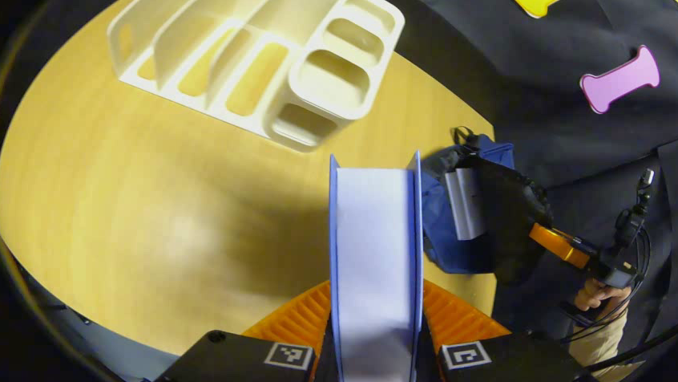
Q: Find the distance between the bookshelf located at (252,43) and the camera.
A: ~14.1 in
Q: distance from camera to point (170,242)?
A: ~11.0 in
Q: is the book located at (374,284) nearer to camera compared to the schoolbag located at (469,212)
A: yes
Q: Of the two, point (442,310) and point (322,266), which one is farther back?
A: point (322,266)
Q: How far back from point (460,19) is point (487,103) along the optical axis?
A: ~9.3 in
